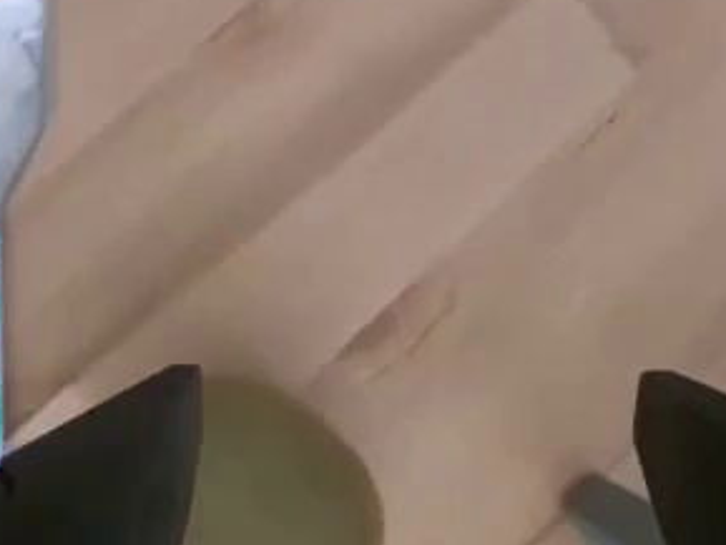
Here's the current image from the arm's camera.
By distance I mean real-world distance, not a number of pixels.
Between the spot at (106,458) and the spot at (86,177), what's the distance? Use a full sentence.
The Euclidean distance from the spot at (106,458) to the spot at (86,177) measures 158 mm.
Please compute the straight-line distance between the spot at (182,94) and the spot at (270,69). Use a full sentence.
distance from the spot at (182,94) to the spot at (270,69) is roughly 26 mm
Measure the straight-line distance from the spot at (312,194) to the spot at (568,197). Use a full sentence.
Taking depth into account, the spot at (312,194) and the spot at (568,197) are 82 mm apart.
